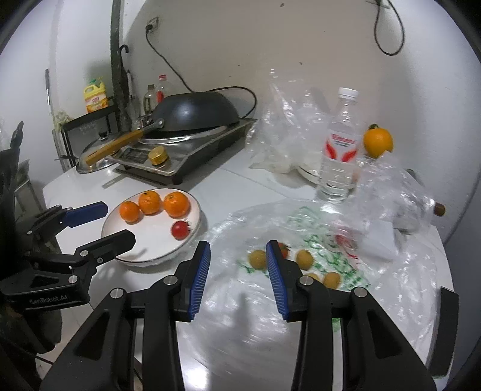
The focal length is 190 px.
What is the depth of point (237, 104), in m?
0.647
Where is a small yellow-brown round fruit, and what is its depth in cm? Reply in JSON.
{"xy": [304, 260], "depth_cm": 22.0}
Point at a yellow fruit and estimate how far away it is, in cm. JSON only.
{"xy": [378, 140], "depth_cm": 37.5}
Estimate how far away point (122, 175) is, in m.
0.470
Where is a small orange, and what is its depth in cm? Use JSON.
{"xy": [176, 202], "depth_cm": 29.1}
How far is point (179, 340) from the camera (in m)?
0.150
